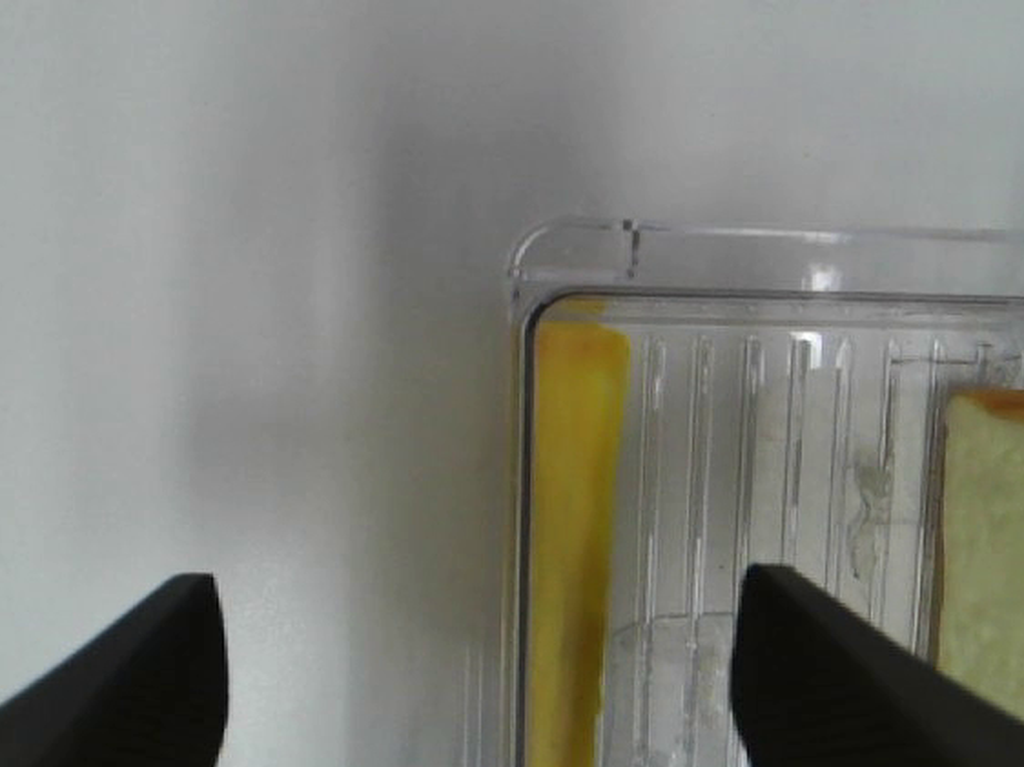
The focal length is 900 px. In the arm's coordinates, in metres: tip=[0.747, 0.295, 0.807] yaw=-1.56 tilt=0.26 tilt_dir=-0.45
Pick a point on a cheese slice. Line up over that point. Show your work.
Cheese slice: pixel (580, 359)
Where the gripper would land: (429, 498)
Offset right in the image ≈ 0.016 m
Offset up in the image ≈ 0.035 m
Image right, in the arm's axes = (cos(yaw), sin(yaw)) = (cos(-1.56), sin(-1.56)) = (0.011, -1.000)
Image up, in the arm's axes = (-sin(yaw), cos(yaw)) = (1.000, 0.011)
Move = offset right * image right + offset up * image up = 0.016 * (0.011, -1.000) + 0.035 * (1.000, 0.011) = (0.035, -0.016) m
Target = tip + move = (0.747, 0.295) + (0.035, -0.016) = (0.782, 0.279) m
Length of the move = sqrt(0.035^2 + (-0.016)^2) = 0.038 m
Lined up already (within 0.02 m)? 0.038 >= 0.02, so no
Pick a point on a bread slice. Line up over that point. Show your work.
Bread slice: pixel (1001, 614)
Where the gripper would land: (429, 498)
Offset right in the image ≈ 0.117 m
Offset up in the image ≈ -0.020 m
Image right, in the arm's axes = (cos(yaw), sin(yaw)) = (cos(-1.56), sin(-1.56)) = (0.011, -1.000)
Image up, in the arm's axes = (-sin(yaw), cos(yaw)) = (1.000, 0.011)
Move = offset right * image right + offset up * image up = 0.117 * (0.011, -1.000) + (-0.020) * (1.000, 0.011) = (-0.019, -0.117) m
Target = tip + move = (0.747, 0.295) + (-0.019, -0.117) = (0.728, 0.178) m
Length of the move = sqrt((-0.019)^2 + (-0.117)^2) = 0.119 m
Lined up already (within 0.02 m)? 0.119 >= 0.02, so no
